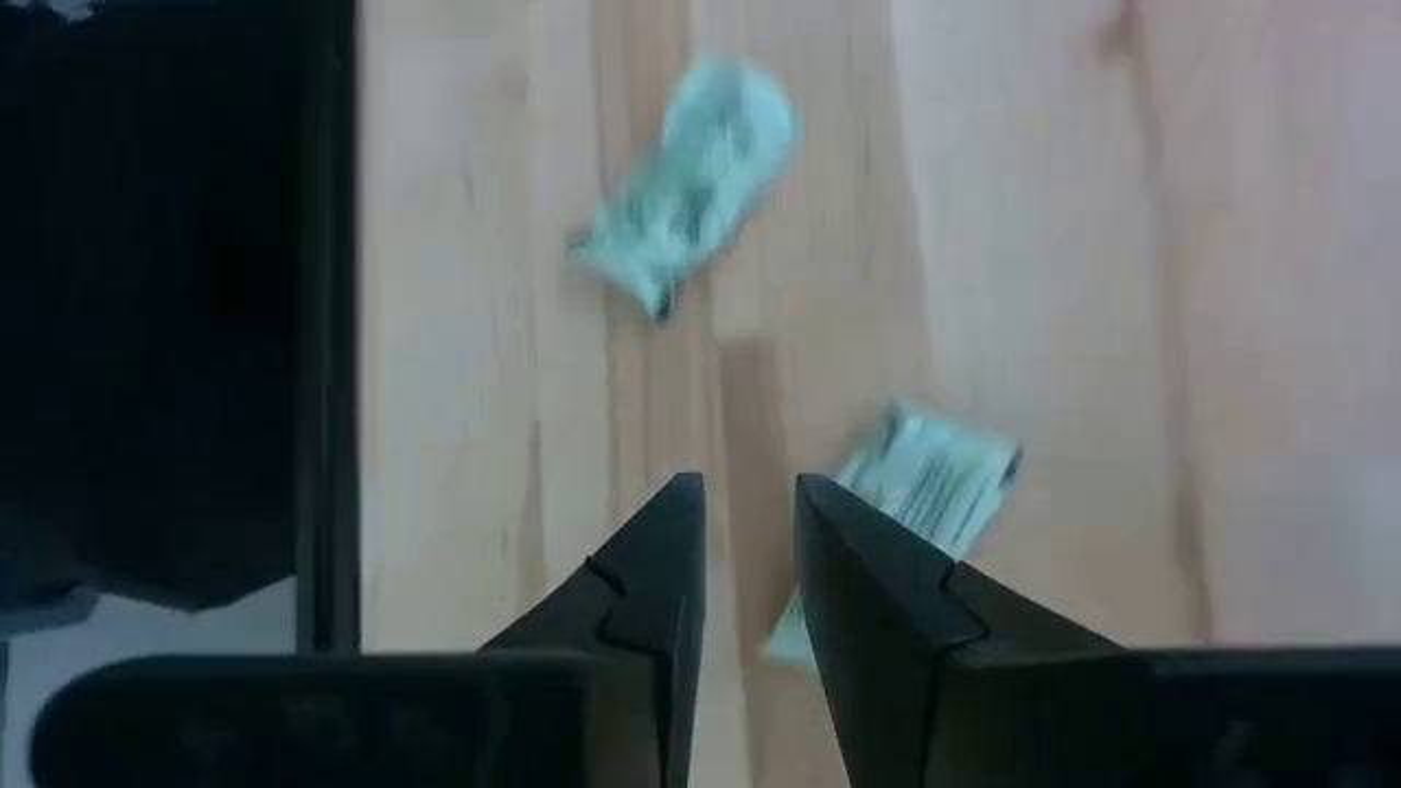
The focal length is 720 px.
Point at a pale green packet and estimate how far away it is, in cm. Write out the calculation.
Pixel: (668, 222)
Opposite edges: (614, 284), (767, 76)
Size in the image = sqrt((767 - 614)^2 + (284 - 76)^2) = 258 px
Actual size: about 5.5 cm
Distance = focal length * actual size / size in the image = 720 * 5.5 / 258 = 15.3 cm
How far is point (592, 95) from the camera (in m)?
0.171
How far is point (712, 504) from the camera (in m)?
0.149
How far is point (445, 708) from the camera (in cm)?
3.3
